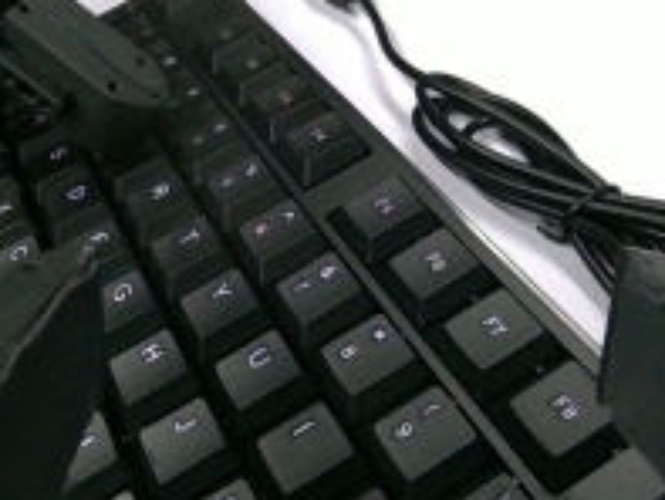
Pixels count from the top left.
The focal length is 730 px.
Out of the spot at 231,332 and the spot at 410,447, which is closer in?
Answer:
spot at 410,447
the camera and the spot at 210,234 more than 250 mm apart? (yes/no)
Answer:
no
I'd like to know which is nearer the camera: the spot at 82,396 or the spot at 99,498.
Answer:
spot at 82,396
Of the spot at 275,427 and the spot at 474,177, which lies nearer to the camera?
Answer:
spot at 275,427
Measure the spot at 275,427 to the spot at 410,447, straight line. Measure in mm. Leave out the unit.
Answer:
25
